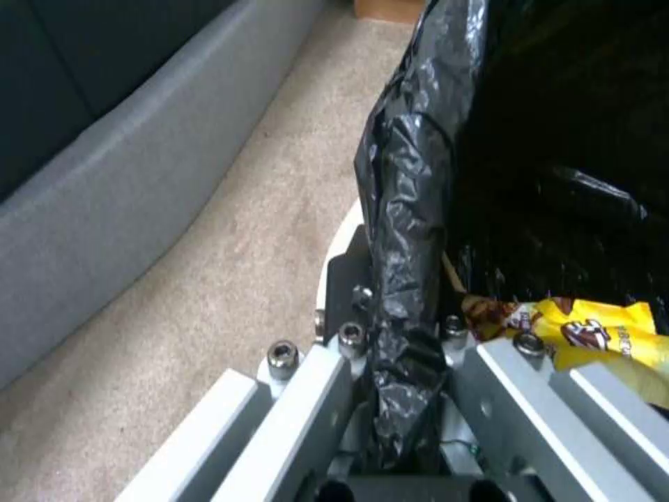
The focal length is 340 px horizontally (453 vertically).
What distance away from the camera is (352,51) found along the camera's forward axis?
0.809 metres

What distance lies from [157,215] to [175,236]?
0.163 ft

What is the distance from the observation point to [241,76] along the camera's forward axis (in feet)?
2.025

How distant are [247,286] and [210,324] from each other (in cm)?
6.4

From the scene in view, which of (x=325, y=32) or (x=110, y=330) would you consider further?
(x=325, y=32)

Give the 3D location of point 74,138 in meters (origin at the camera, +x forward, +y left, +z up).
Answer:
(0.422, 0.326, 0.111)

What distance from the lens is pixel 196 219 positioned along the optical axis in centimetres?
59.2

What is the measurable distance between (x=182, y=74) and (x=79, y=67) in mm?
130

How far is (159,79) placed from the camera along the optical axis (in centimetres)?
48.7

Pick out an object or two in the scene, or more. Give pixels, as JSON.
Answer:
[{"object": "yellow snack wrapper", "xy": [592, 342]}]

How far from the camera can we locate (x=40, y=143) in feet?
1.289

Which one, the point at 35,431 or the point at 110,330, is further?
the point at 110,330

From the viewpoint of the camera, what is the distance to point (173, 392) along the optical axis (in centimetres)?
42.4

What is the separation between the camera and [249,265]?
517 millimetres

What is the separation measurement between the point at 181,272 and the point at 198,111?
194mm

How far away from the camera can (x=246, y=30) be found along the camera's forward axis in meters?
0.606

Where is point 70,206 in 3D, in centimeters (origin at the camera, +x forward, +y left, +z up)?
(41.6, 32.7, 4.6)
